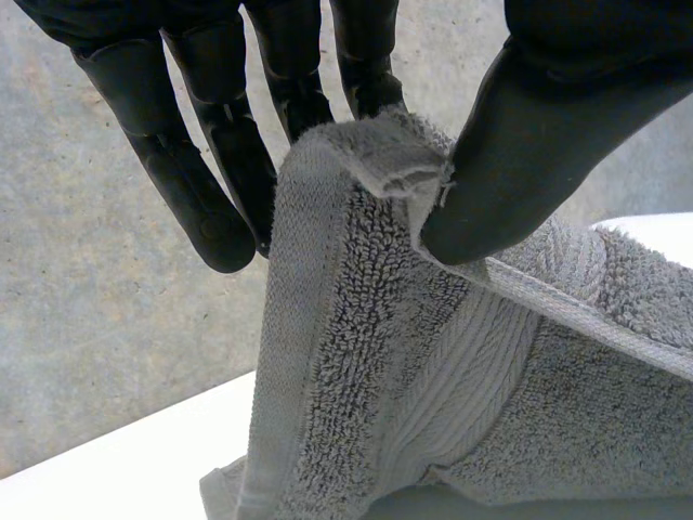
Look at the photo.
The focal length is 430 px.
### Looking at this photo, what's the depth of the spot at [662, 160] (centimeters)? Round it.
Roughly 101 cm

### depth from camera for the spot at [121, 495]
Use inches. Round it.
Roughly 16 in

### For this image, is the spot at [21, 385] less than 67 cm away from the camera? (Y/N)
Y

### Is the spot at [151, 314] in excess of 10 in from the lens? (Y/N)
Y

